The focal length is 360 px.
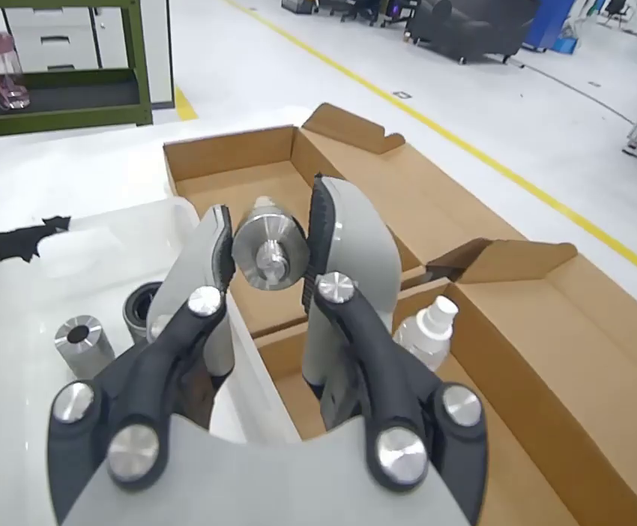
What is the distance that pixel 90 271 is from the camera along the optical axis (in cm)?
36.0

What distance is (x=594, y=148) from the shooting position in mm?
2477

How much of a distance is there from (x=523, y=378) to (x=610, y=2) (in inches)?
320.64

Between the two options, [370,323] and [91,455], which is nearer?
[91,455]

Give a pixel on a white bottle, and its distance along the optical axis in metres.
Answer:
(426, 329), 0.275 metres

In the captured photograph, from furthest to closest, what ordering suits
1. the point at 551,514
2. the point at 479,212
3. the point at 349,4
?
the point at 349,4 → the point at 479,212 → the point at 551,514

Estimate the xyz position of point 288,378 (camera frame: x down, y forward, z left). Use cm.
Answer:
(10.9, 35.7, 3.1)

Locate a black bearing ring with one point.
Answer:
[136,309]

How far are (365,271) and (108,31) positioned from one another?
205.6 centimetres

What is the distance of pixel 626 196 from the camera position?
6.763 ft

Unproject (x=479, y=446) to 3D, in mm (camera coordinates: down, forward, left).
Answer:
(34, 72, -29)

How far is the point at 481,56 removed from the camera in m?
3.666

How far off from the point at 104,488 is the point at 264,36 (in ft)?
12.083

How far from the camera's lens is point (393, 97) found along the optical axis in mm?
2475

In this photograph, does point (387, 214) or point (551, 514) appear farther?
point (387, 214)

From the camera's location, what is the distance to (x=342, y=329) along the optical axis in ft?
0.291

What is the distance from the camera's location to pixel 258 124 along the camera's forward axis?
0.658m

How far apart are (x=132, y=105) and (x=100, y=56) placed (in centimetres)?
101.1

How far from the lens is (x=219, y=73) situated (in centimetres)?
229.4
